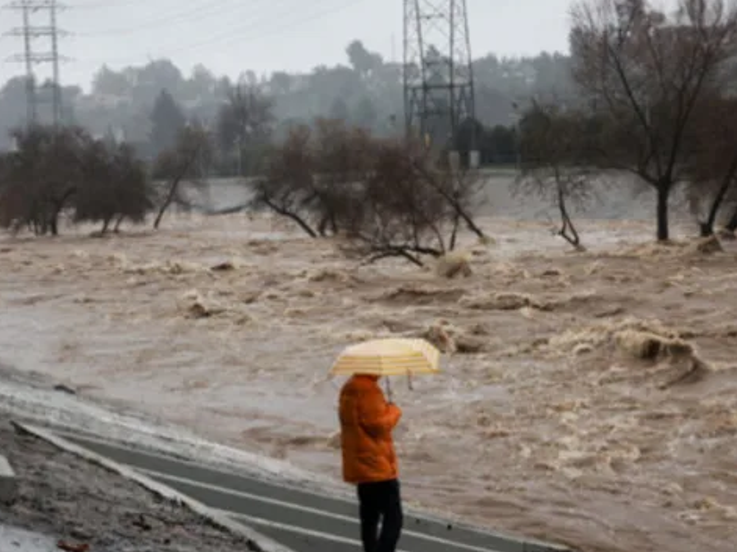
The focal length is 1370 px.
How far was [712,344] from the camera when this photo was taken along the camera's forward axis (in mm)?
26888

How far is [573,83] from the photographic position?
6069cm

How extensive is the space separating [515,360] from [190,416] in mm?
7393

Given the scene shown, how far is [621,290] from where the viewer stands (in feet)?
122

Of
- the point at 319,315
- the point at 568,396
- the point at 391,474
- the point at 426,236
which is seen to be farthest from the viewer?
the point at 426,236

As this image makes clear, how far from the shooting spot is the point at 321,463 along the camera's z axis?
1823 centimetres

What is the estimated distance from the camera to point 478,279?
141 feet

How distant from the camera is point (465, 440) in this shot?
64.2 feet

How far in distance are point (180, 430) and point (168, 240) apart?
58.0m

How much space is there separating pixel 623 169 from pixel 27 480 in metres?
47.2

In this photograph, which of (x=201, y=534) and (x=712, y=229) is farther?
(x=712, y=229)

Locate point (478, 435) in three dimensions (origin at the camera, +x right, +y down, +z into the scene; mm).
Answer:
(1588, 2314, 19895)

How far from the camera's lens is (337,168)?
232 ft

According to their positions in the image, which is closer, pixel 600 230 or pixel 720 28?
pixel 720 28

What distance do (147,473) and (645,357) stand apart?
13.8 m

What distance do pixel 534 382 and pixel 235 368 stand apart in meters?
6.62

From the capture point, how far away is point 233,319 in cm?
3562

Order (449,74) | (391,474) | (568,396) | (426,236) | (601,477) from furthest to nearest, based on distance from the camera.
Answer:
(449,74) → (426,236) → (568,396) → (601,477) → (391,474)

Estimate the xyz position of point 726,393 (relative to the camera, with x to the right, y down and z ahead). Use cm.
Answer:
(579, 190, 2217)

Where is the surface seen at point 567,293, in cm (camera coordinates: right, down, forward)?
(536, 46, 3702)

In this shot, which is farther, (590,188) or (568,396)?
(590,188)

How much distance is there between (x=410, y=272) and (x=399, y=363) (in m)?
37.1

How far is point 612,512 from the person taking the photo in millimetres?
15110
